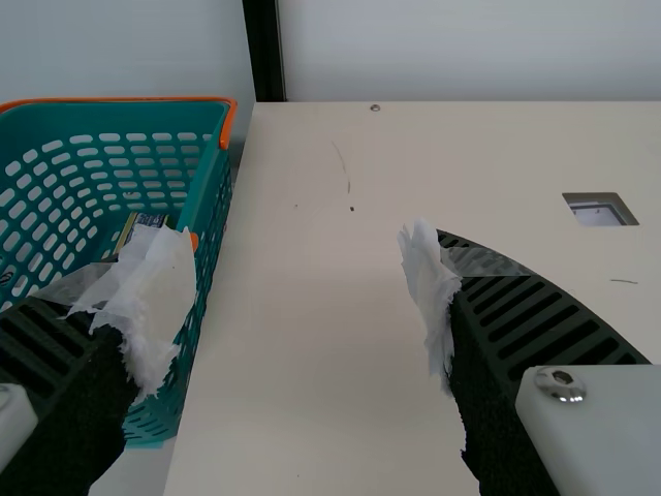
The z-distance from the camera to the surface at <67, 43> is 56.3 centimetres.
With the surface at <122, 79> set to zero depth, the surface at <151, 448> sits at -25.0 centimetres.
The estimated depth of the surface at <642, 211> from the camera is 42.6 centimetres.
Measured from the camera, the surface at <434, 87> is 61.5 centimetres away.
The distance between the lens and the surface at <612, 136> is 51.7 centimetres.
